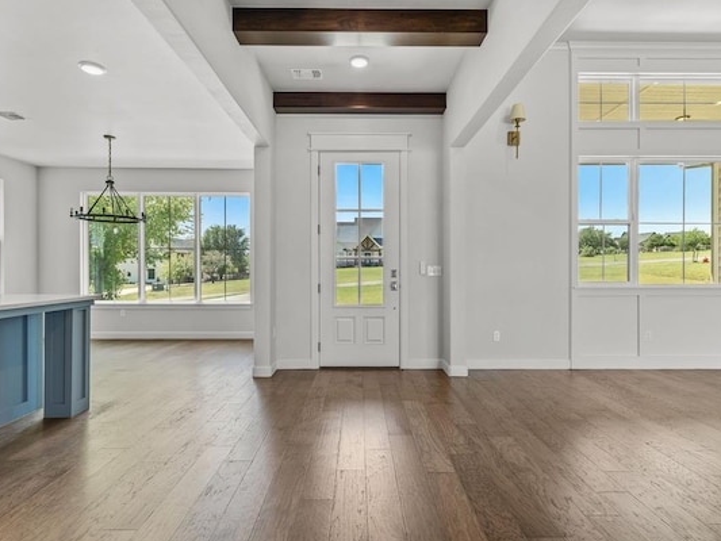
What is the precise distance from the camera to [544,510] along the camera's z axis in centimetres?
213

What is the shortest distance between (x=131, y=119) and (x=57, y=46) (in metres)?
1.86

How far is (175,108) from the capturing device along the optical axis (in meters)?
5.16

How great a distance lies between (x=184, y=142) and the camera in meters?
6.49

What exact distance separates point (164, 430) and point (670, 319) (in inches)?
205

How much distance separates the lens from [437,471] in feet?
8.31

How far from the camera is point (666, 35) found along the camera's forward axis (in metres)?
4.93

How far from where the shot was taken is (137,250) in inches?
314

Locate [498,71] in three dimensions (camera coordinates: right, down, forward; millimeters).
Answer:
(943, -1364, 3197)

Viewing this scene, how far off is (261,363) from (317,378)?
61 cm

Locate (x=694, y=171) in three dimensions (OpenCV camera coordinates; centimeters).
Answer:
(379, -113, 530)

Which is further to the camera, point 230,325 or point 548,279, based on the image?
point 230,325

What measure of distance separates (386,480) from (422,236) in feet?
10.7

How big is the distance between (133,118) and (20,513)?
459 centimetres

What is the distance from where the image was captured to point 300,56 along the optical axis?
4174mm

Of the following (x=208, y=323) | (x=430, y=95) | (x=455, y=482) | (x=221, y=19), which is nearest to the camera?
(x=455, y=482)

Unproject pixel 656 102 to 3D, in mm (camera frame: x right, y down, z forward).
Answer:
(3335, -1895, 5266)

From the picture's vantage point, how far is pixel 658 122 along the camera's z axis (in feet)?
17.0

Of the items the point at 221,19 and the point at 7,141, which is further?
the point at 7,141

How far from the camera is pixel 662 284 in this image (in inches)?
205

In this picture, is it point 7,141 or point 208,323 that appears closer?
point 7,141

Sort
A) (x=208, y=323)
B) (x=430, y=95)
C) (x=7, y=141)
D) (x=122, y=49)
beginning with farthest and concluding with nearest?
(x=208, y=323), (x=7, y=141), (x=430, y=95), (x=122, y=49)

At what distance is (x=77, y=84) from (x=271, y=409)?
11.8 ft
